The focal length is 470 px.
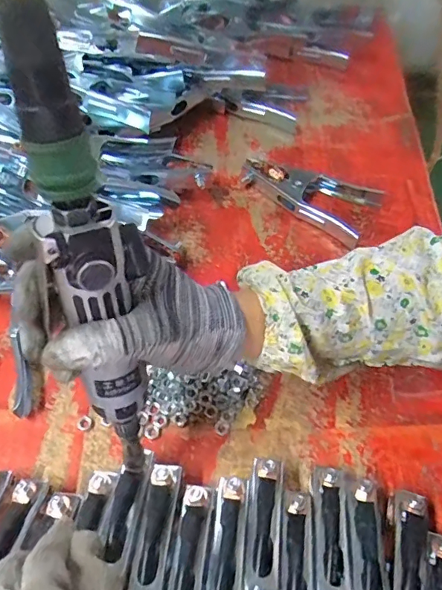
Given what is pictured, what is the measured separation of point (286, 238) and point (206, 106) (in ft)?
0.761

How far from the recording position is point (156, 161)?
51.6 cm

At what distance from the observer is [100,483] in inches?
13.94

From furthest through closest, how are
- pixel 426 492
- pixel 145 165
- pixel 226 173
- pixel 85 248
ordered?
pixel 226 173, pixel 145 165, pixel 426 492, pixel 85 248

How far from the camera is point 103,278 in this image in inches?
8.74

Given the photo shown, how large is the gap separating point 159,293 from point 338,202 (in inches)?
14.11

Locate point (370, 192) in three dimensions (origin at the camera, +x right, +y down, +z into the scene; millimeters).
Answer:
(173, -118, 539)

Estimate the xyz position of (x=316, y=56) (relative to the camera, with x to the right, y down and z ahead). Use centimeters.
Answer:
(13.5, -33.6, 65.5)

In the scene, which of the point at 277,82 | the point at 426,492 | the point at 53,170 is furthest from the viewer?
the point at 277,82

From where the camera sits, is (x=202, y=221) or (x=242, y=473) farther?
(x=202, y=221)

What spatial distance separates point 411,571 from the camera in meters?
0.310

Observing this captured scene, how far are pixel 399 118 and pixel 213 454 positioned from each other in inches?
19.66

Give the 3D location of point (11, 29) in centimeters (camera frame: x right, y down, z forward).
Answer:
(-7.2, -9.1, 16.0)

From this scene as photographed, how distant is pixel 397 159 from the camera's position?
0.593 meters

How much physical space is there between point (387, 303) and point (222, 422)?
186mm

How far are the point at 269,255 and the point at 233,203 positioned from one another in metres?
0.082

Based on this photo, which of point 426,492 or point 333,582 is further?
point 426,492

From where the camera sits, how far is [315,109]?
2.043ft

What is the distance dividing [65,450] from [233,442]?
0.481 ft

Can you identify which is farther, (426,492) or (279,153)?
(279,153)

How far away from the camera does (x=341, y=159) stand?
1.943ft

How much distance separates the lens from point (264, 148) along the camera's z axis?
0.604 meters

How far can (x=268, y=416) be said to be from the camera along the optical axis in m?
0.424
